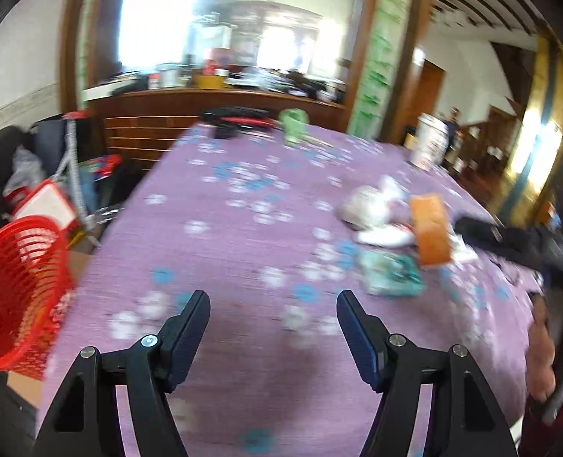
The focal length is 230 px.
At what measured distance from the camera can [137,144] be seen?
0.854 meters

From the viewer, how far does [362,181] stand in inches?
18.06

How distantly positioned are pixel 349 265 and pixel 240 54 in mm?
997

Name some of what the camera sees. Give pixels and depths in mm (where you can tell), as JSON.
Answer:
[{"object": "wooden sideboard", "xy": [199, 108]}, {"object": "tall white container", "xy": [430, 142], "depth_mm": 581}, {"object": "purple flowered tablecloth", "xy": [237, 247], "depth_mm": 254}, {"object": "red mesh basket", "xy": [16, 284]}, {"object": "teal wrapper", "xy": [391, 275], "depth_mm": 236}, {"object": "green cup", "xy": [294, 123], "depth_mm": 588}]

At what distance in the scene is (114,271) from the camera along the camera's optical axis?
0.189 m

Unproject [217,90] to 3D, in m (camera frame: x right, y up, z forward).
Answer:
(-0.233, 0.518, 0.725)

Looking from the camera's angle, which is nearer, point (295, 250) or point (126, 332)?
point (126, 332)

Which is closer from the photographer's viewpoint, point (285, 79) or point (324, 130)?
point (324, 130)

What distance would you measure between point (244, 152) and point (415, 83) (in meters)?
0.865

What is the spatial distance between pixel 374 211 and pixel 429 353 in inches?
9.40

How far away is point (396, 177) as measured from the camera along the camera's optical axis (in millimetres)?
531

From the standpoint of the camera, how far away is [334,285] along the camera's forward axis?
236 mm

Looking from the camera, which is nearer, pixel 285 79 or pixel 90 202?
pixel 90 202

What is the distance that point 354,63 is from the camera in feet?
2.364

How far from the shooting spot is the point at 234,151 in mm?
461

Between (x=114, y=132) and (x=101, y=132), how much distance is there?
0.105m

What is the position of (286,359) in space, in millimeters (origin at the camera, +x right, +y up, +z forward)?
(5, -107, 166)

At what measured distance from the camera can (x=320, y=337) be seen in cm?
18.6
